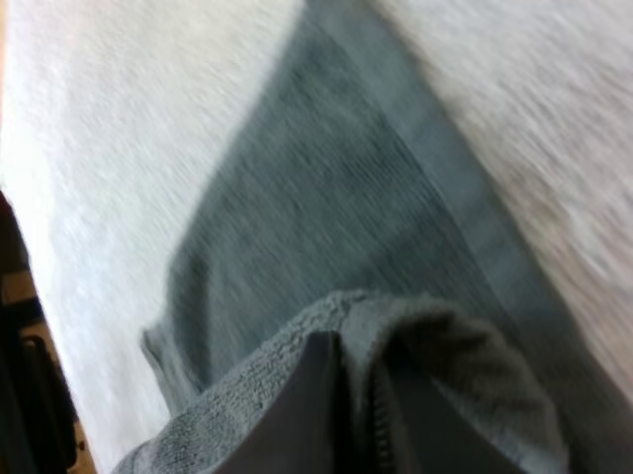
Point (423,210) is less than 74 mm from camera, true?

no

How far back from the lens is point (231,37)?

203 mm

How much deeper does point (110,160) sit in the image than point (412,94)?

178 mm

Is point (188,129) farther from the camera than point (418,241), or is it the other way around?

point (188,129)

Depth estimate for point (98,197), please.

355 mm

